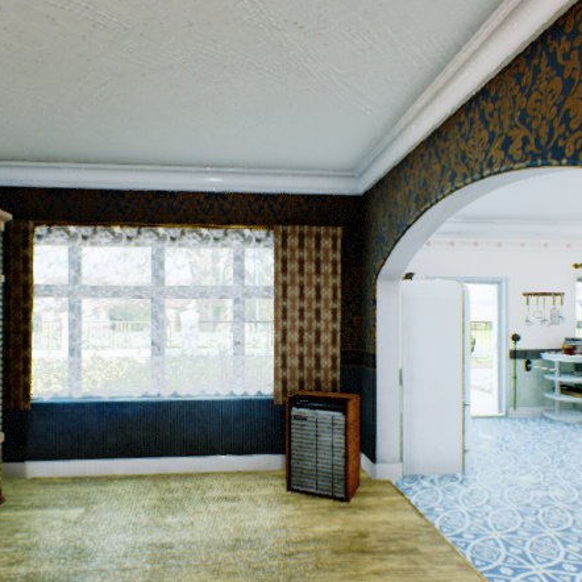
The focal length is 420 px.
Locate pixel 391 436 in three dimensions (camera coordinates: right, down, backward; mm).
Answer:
(1017, 1496, -4288)

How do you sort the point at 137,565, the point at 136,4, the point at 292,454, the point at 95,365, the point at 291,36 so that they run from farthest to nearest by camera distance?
the point at 95,365 → the point at 292,454 → the point at 137,565 → the point at 291,36 → the point at 136,4

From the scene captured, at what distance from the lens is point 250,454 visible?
14.5 ft

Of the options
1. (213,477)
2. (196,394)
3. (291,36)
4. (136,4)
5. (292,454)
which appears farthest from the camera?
(196,394)

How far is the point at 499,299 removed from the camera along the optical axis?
7174 mm

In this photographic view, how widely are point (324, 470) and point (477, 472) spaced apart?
185 centimetres

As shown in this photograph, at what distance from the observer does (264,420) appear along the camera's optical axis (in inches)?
176

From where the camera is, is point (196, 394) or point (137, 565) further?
point (196, 394)

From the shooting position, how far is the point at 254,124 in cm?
347

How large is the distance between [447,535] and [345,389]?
175cm

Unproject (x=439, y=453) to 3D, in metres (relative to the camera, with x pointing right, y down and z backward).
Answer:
(1.55, 1.72, -4.44)

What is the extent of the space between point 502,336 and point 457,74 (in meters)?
5.46

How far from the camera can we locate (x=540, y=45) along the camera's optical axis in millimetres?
2138

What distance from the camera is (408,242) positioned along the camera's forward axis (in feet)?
12.6

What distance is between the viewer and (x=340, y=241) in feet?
15.1

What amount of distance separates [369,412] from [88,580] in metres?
2.88

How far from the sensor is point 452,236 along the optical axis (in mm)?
7065

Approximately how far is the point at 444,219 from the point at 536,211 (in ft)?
12.9

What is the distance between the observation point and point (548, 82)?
2.08m

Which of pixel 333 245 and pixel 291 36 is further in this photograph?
pixel 333 245

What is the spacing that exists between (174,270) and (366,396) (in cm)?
7111

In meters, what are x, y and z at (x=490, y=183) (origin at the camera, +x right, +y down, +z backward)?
(1.22, -0.65, -2.72)
